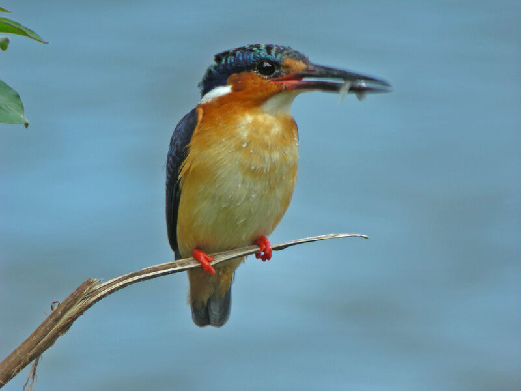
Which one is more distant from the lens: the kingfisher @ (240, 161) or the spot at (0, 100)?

kingfisher @ (240, 161)

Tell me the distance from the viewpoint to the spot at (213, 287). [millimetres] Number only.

411

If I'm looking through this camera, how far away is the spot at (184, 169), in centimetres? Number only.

36.8

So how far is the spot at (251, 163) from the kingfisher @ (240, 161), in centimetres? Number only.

0.4

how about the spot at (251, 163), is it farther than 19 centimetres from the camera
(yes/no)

Yes.

